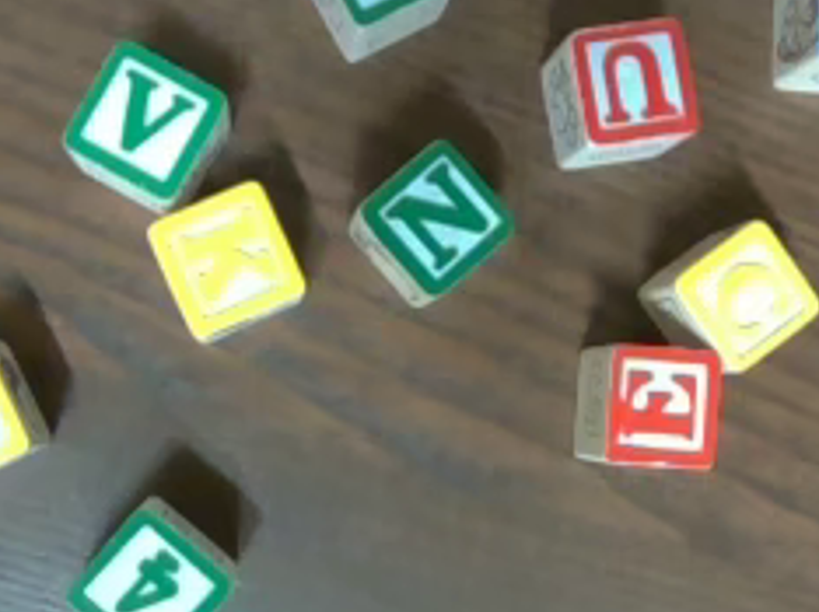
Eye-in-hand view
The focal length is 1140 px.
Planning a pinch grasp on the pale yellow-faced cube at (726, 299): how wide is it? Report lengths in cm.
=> 3.6 cm.
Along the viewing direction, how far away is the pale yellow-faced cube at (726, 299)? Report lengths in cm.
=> 29.0 cm.
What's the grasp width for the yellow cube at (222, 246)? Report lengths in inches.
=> 1.2 in.
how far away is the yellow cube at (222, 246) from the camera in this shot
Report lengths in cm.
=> 27.5 cm.
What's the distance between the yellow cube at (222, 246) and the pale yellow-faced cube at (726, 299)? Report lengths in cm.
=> 12.8 cm.
